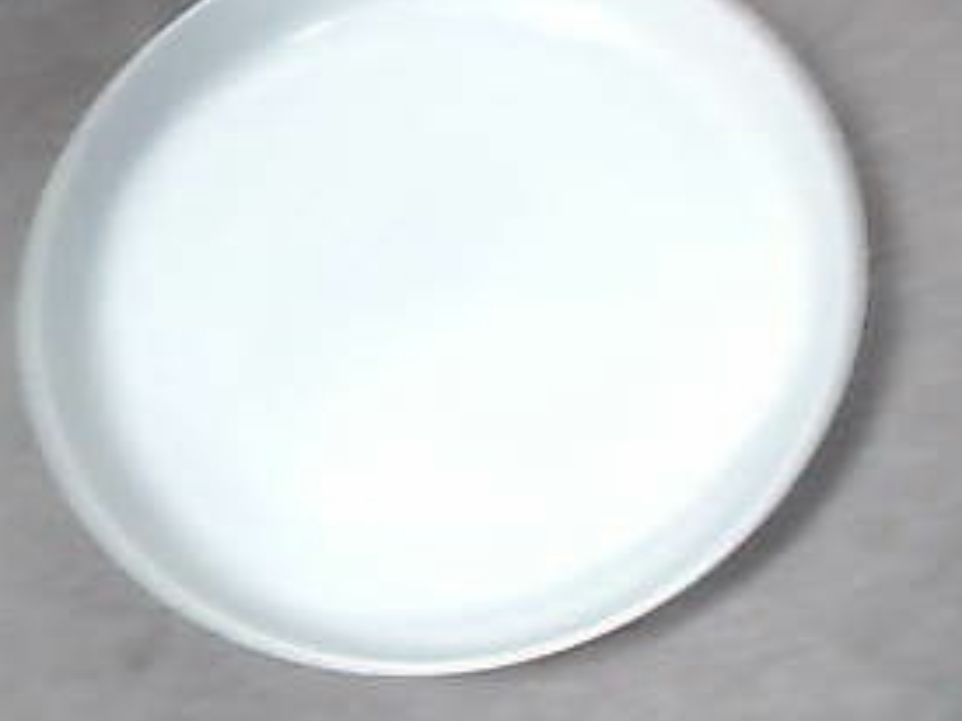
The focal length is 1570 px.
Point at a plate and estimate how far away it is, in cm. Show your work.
Position in the image: (442, 274)
Endpoints: (22, 294), (862, 294)
Apparent span = 862 - 22 = 840 px
Actual span ~ 18.7 cm
Depth = focal length * actual span / apparent span = 1570 * 18.7 / 840 = 35.0 cm
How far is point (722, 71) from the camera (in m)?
0.359
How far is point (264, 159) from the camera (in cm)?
38.0
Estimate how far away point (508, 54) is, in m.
0.378
